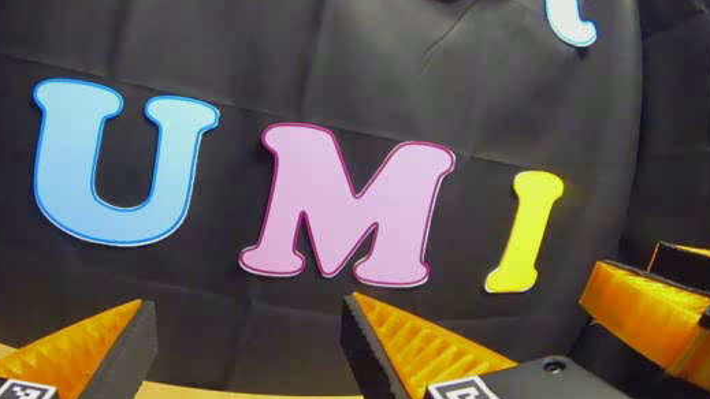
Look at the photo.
Between the point at (80, 86) and the point at (313, 293), the one more in the foreground is the point at (80, 86).
By my estimate, the point at (237, 297) is 30 inches from the camera.
The vector from the point at (80, 86) to the point at (237, 297) has a length of 20 inches.
From the lens, the point at (312, 282) is about 32 inches away.
